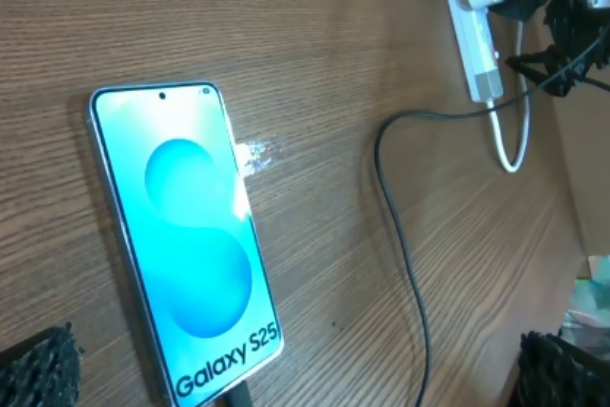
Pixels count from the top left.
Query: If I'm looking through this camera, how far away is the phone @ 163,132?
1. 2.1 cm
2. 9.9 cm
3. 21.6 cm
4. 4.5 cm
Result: 3
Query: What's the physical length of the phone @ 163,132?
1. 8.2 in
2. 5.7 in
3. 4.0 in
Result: 2
